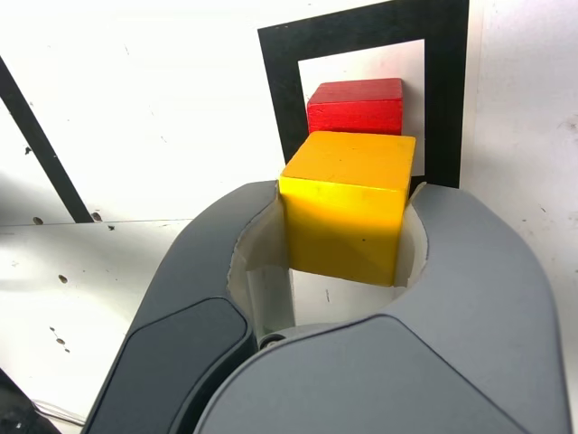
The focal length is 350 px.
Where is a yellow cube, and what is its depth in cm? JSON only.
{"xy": [344, 185], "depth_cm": 10.5}
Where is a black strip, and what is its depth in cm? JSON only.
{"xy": [14, 101], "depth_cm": 23.8}
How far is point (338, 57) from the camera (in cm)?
17.6
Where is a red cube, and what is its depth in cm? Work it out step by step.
Location: (364, 106)
Endpoints: (307, 106), (402, 106)
Apparent size = 402 - 307 = 95 px
Real size ≈ 4.0 cm
Distance = focal length · real size / apparent size = 350 · 4.0 / 95 = 14.7 cm
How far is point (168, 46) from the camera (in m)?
0.193
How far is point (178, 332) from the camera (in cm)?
7.0
